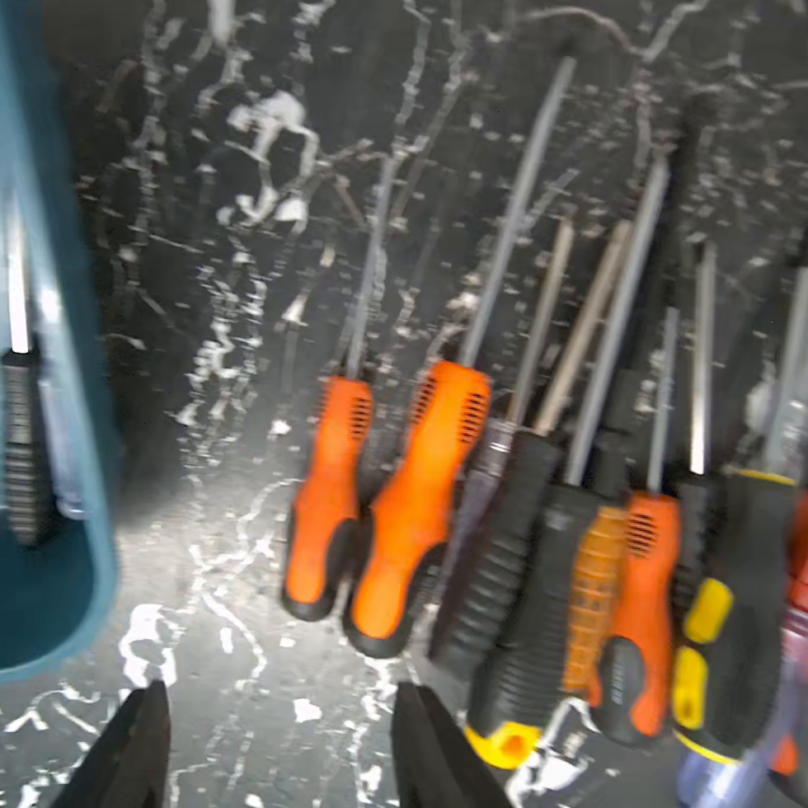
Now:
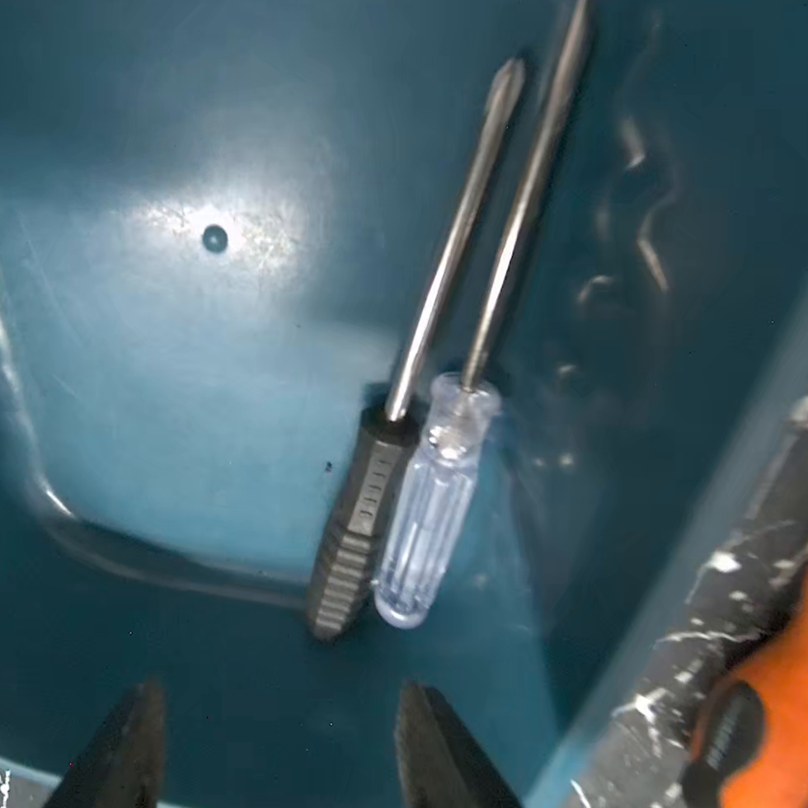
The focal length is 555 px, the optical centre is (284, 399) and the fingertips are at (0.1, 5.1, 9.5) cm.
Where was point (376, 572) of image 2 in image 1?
[49, 476]
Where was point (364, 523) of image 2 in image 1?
[20, 434]
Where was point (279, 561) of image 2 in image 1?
out of view
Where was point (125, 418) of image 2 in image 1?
out of view
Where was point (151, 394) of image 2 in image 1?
out of view
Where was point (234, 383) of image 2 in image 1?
out of view
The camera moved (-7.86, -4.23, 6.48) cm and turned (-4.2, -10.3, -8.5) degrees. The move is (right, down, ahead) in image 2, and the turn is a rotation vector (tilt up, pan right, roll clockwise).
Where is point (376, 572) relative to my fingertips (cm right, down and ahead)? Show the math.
Same point in image 1: (49, 476)
Lens distortion: small
Corrected for the turn = (49, 476) rotated by (4.2, 10.3, 8.5) degrees = (155, 406)
Disparity in x = 155 - 376 = -221 px
Pixels from centre = 155 - 284 = -129 px
Depth = (focal length * move right - pixels from centre * move ahead) / disparity = (555 * (-7.86) - (-129) * 6.48) / (-221) = (-4362.3 - (-835.92)) / (-221) = -3526.38 / (-221) = 16.0 cm
Right of the camera ~ 2.6 cm
Down from the camera ~ 4.6 cm
From the fingertips = (right, down, depth) - fingertips = (2.6, 4.6, 16.0) - (0.1, 5.1, 9.5) = (2.5, -0.5, 6.5) cm
Would the fingertips close on that exact spot? no
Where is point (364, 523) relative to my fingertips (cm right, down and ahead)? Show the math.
Same point in image 1: (20, 434)
Lens distortion: small
Corrected for the turn = (20, 434) rotated by (4.2, 10.3, 8.5) degrees = (134, 363)
Disparity in x = 134 - 364 = -230 px
Pixels from centre = 134 - 284 = -150 px
Depth = (focal length * move right - pixels from centre * move ahead) / disparity = (555 * (-7.86) - (-150) * 6.48) / (-230) = (-4362.3 - (-972)) / (-230) = -3390.3 / (-230) = 14.7 cm
Right of the camera ~ 2.1 cm
Down from the camera ~ 3.1 cm
From the fingertips = (right, down, depth) - fingertips = (2.1, 3.1, 14.7) - (0.1, 5.1, 9.5) = (2.0, -2.0, 5.2) cm
Would the fingertips close on that exact spot? no
